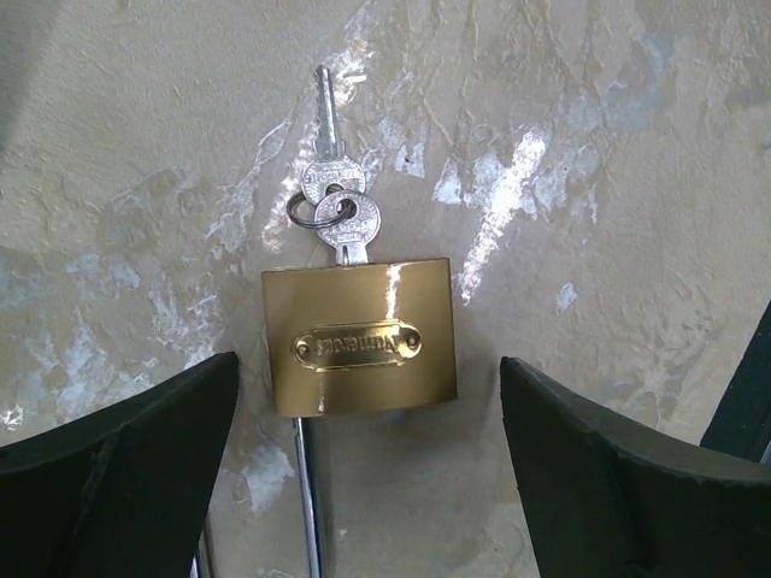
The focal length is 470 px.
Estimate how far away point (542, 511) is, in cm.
10.7
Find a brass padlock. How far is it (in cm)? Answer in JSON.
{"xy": [363, 342], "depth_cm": 13.8}
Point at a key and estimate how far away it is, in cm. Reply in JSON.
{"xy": [333, 169], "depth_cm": 14.8}
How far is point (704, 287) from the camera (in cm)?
16.4
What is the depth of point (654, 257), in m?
0.161
